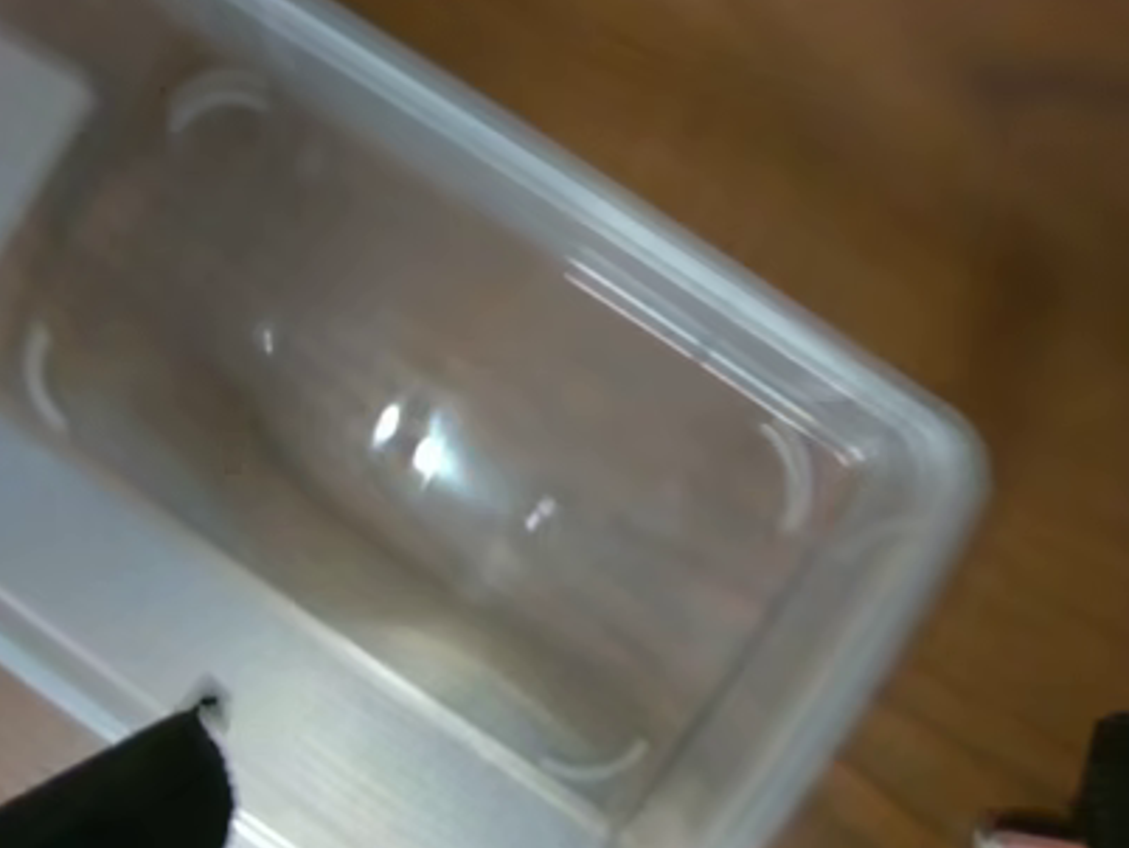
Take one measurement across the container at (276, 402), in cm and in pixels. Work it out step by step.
Real size ~ 27.8 cm
Edges: (77, 717), (482, 103)
Apparent size = sqrt((482 - 77)**2 + (717 - 103)**2) = 736 px
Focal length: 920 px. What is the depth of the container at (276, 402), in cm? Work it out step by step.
Depth = focal length * real size / apparent size = 920 * 27.8 / 736 = 34.8 cm
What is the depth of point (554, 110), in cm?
33.2
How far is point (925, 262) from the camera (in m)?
0.32
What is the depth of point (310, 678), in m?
0.34
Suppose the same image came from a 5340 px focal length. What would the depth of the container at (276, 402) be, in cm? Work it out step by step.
Depth = focal length * real size / apparent size = 5340 * 27.8 / 736 = 201.7 cm
